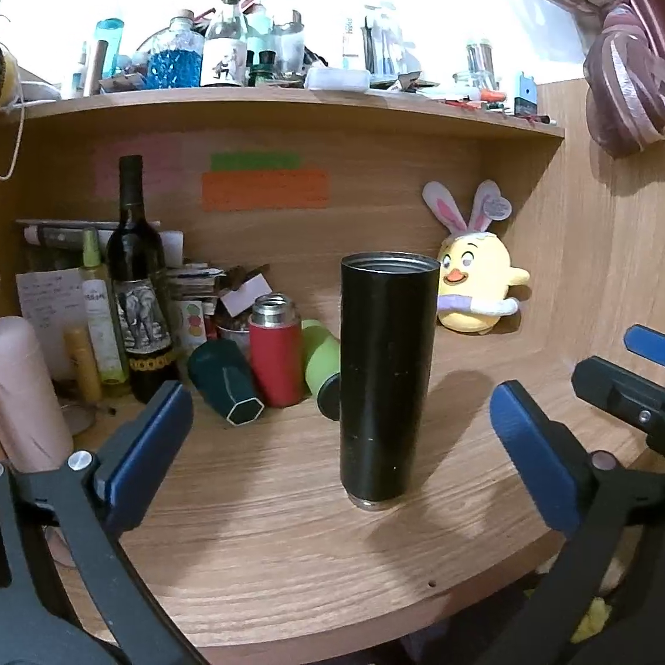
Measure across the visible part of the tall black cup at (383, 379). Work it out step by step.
True size ≈ 5.8 cm
Edge pixels: (339, 379), (428, 380)
Size in the image = √((428 - 339)² + (380 - 379)²) = 89 px
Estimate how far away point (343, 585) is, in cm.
19.2
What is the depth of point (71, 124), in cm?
31.0
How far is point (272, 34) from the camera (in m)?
0.417
